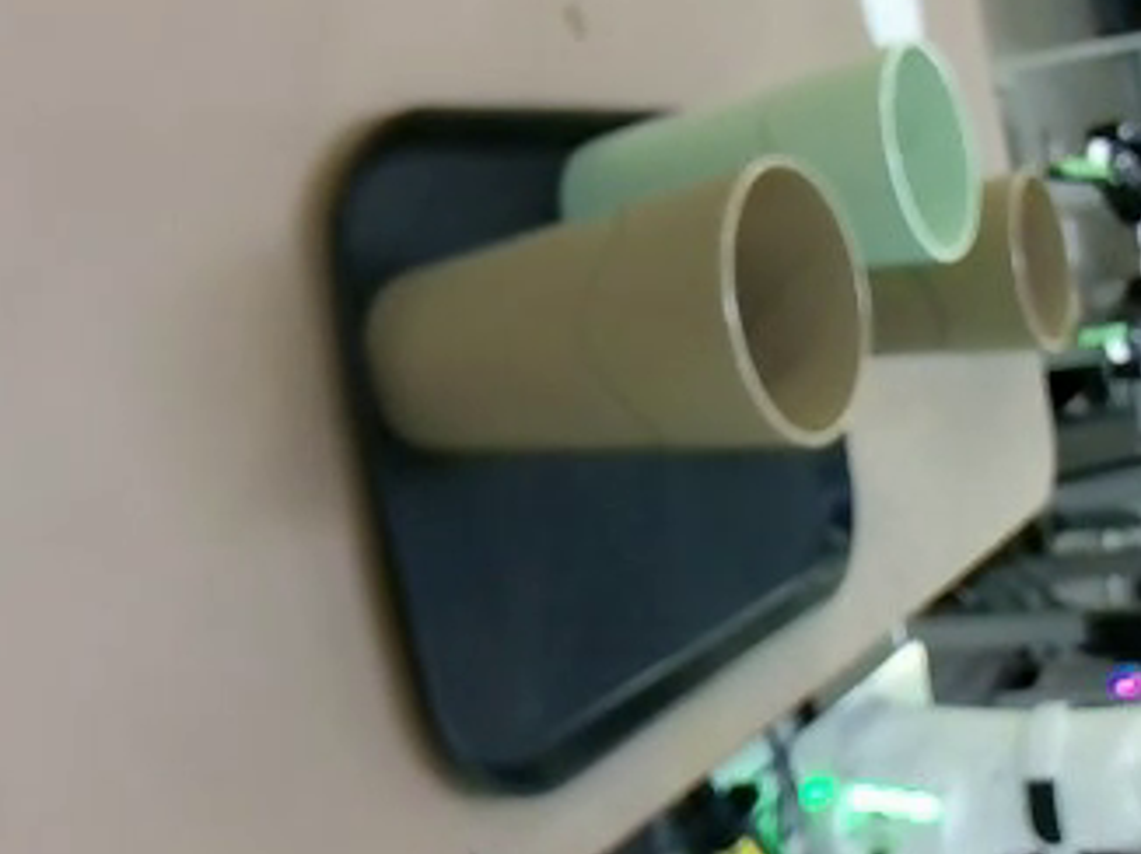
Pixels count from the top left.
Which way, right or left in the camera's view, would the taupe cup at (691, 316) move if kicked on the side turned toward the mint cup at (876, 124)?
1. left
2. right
1

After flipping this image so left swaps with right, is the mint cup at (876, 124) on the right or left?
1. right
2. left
2

